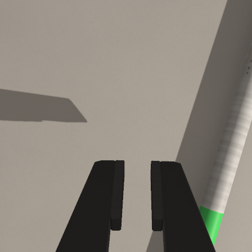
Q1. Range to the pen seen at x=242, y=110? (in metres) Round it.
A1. 0.10m.

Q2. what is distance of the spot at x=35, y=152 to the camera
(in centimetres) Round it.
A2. 11cm.

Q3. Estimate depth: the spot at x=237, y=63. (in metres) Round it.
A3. 0.11m.

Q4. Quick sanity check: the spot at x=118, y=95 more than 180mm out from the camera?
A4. No.

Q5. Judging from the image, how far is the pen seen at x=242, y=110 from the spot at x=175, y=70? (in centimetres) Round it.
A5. 3cm.

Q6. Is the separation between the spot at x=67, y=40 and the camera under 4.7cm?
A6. No.

